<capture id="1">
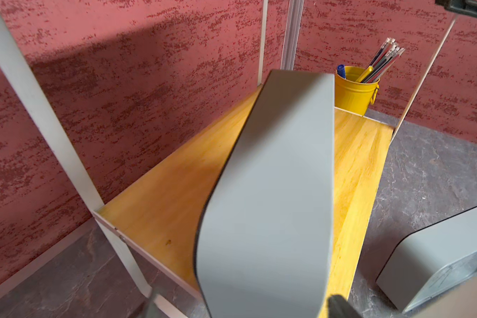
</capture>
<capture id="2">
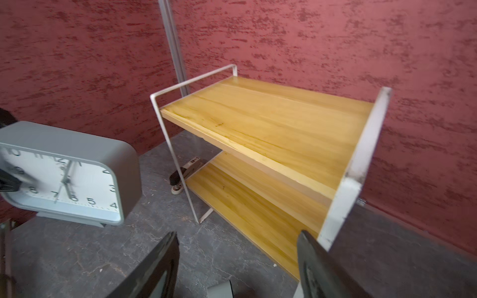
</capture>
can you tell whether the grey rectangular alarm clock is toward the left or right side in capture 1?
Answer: right
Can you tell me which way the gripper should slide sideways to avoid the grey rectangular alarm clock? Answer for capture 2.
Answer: right
